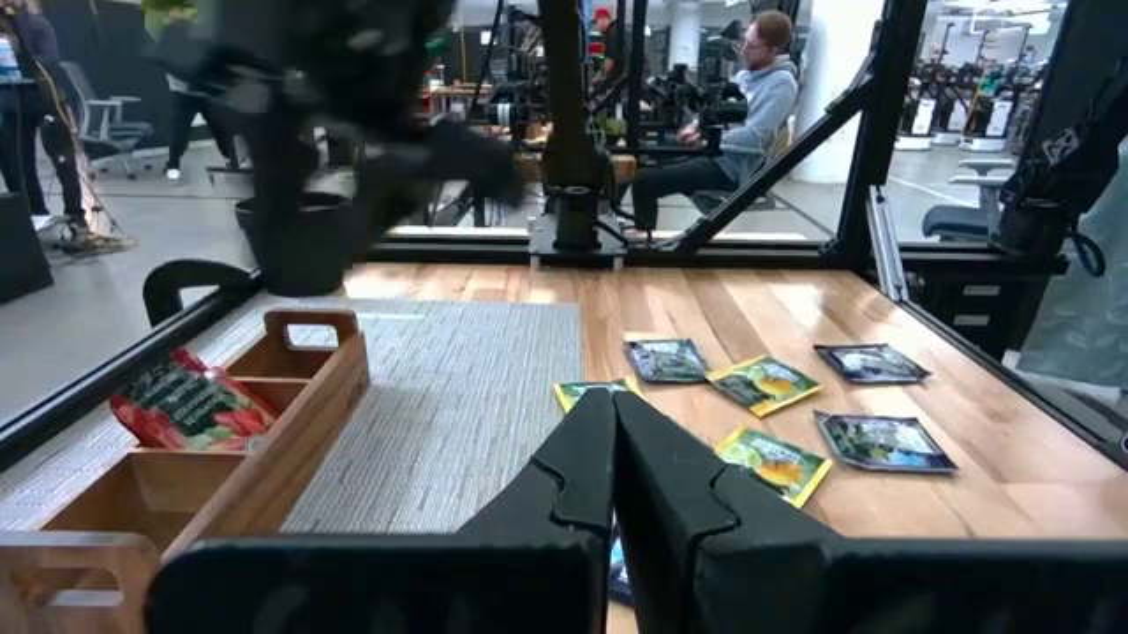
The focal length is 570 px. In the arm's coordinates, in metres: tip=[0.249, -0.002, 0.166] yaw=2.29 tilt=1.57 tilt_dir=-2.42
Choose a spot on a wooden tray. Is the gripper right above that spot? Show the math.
Wooden tray: pixel (170, 499)
Spot straight below the gripper: below the image
Offset right in the image ≈ -0.224 m
Offset up in the image ≈ 0.157 m
Image right, in the arm's axes = (cos(yaw), sin(yaw)) = (cos(2.29), sin(2.29)) = (-0.659, 0.752)
Image up, in the arm's axes = (-sin(yaw), cos(yaw)) = (-0.752, -0.659)
Move = offset right * image right + offset up * image up = -0.224 * (-0.659, 0.752) + 0.157 * (-0.752, -0.659) = (0.030, -0.272) m
New position = tip + move = (0.249, -0.002) + (0.030, -0.272) = (0.279, -0.274) m
Distance to move = sqrt(0.030^2 + (-0.272)^2) = 0.274 m
Lined up (within 0.02 m)? 0.274 >= 0.02, so no
